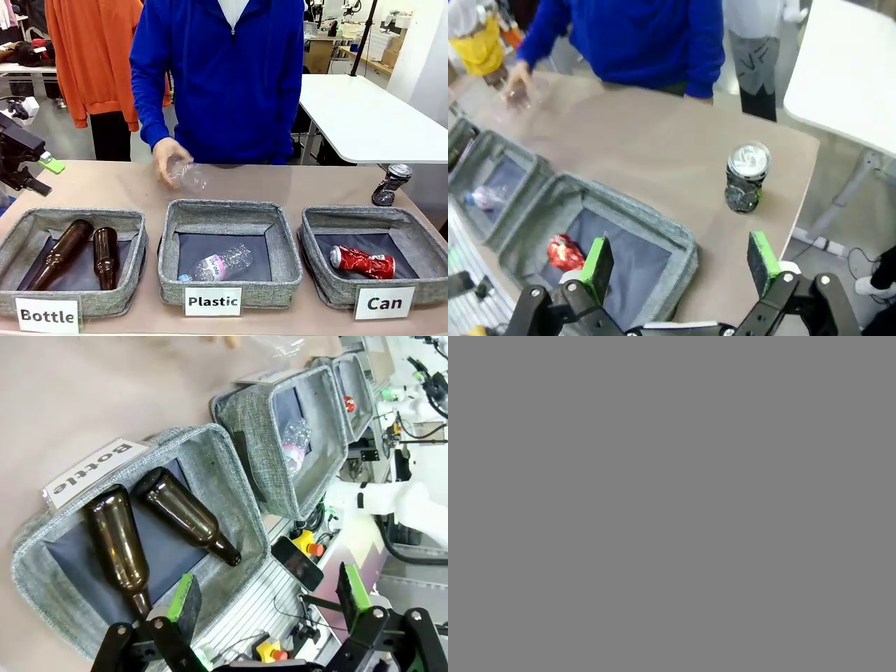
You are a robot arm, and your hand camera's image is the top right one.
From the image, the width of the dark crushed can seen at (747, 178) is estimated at 2 in.
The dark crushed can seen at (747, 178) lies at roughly 12 in from the camera.
